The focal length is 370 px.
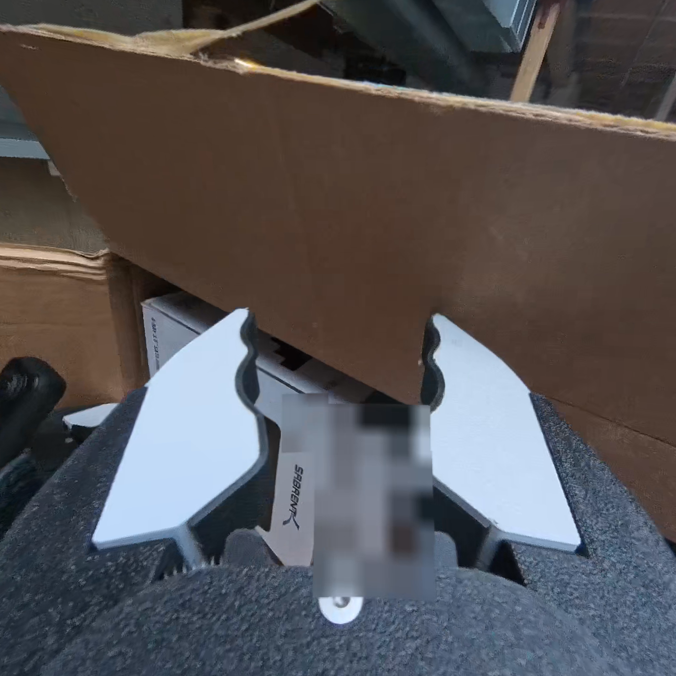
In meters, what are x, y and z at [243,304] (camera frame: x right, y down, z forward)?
(-0.064, -0.022, 0.252)

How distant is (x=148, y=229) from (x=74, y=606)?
25.9cm

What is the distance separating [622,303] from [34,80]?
317 millimetres

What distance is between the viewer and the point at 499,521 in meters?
0.061

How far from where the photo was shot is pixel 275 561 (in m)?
0.403

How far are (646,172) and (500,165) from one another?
34 millimetres

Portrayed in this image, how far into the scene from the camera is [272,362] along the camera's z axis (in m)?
0.317

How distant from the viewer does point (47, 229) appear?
197.3cm

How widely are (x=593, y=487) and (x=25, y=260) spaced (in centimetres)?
38.3

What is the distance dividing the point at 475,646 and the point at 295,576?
0.024m

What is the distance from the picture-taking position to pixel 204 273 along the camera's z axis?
10.06 inches

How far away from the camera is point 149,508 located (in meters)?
0.063

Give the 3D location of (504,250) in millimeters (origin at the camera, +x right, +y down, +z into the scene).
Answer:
(54, -28, 118)

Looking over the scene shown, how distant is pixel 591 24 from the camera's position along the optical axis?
4590mm

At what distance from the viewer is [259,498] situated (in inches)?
2.82

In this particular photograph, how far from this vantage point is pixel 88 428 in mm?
351

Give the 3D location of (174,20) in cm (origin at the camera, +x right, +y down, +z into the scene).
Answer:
(-178.2, -347.3, 412.6)

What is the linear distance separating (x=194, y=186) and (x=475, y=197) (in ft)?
0.497
